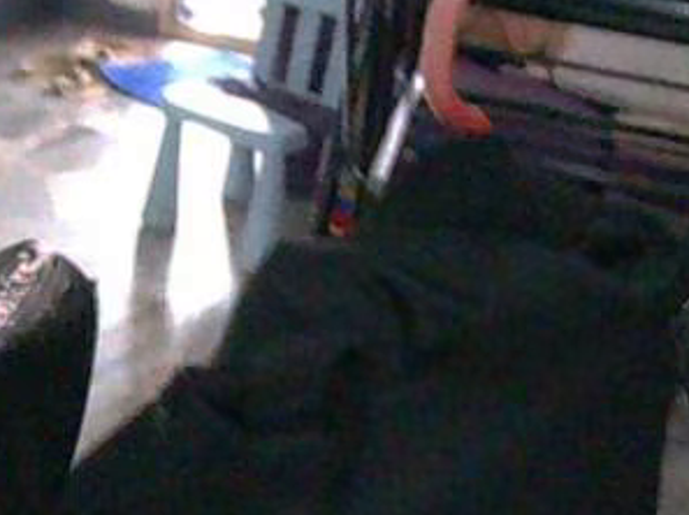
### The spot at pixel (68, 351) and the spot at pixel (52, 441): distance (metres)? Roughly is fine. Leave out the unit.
0.01

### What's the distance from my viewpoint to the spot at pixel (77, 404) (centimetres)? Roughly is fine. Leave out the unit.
10

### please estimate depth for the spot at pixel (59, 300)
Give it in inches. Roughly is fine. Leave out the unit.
3

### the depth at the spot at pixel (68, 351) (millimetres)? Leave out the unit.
90

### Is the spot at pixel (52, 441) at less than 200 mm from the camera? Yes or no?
Yes

